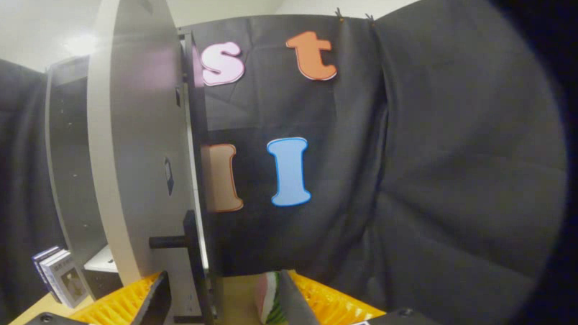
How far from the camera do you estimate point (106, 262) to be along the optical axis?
1.372ft

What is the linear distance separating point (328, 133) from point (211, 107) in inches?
17.82

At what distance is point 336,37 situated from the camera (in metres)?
0.844

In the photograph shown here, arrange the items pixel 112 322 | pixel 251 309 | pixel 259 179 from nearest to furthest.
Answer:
1. pixel 112 322
2. pixel 251 309
3. pixel 259 179

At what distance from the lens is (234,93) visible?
0.840 m

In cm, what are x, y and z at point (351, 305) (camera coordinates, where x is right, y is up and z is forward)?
(3.7, -7.9, 9.5)

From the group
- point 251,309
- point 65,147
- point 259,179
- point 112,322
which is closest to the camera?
point 112,322

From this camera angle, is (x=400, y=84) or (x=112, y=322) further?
(x=400, y=84)

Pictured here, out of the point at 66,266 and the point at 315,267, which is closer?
the point at 66,266

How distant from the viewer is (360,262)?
0.958 m

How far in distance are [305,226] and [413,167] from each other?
19.51 inches

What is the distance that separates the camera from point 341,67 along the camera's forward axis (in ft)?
2.798

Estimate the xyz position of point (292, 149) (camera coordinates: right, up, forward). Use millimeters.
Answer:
(16, 57, 878)

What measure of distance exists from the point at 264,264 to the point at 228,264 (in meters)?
0.161

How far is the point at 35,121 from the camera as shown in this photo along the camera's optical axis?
1.809 ft

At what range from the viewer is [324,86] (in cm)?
86.4

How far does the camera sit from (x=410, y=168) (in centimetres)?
77.0

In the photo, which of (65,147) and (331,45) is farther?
(331,45)

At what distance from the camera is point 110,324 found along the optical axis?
55 millimetres

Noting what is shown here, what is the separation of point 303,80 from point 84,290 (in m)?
1.290

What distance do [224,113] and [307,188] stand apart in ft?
1.484

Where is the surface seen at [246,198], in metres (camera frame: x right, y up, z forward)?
(-0.163, -0.161, 0.888)

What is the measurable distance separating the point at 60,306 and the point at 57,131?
0.773 metres
